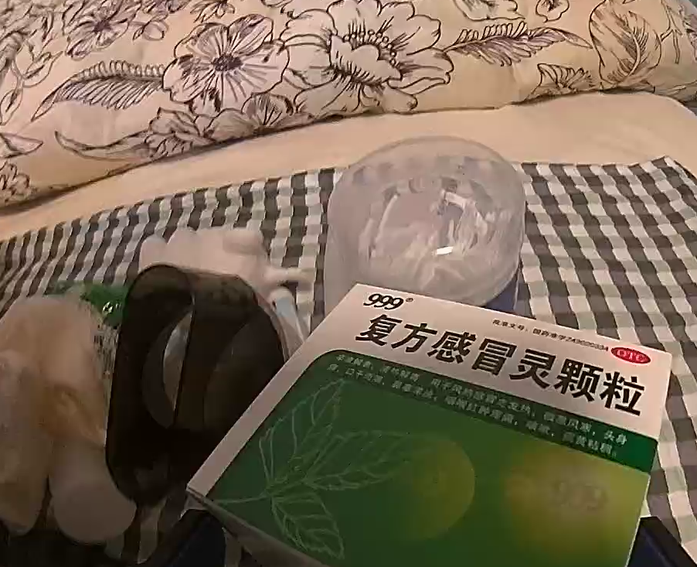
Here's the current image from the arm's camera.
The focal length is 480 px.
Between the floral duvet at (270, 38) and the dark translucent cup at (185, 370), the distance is 0.318 metres.
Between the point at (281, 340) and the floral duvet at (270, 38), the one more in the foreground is the point at (281, 340).
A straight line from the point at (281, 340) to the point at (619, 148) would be 0.307 metres long.
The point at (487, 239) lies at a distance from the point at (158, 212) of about 0.264 metres.
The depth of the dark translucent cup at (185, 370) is 0.136 metres.
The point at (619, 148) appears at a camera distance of 0.324 metres.
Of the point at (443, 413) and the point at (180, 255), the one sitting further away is the point at (180, 255).
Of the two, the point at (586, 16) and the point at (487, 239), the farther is the point at (586, 16).
